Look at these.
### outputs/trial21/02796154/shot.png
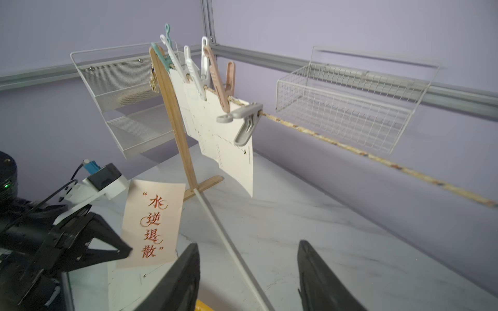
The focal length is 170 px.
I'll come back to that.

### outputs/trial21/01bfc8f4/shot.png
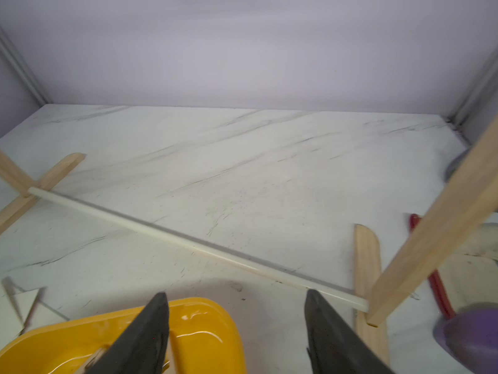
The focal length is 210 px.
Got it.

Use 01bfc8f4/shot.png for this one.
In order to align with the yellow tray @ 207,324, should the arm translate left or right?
left
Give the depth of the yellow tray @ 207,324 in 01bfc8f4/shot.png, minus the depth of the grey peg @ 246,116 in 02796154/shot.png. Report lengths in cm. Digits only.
7.1
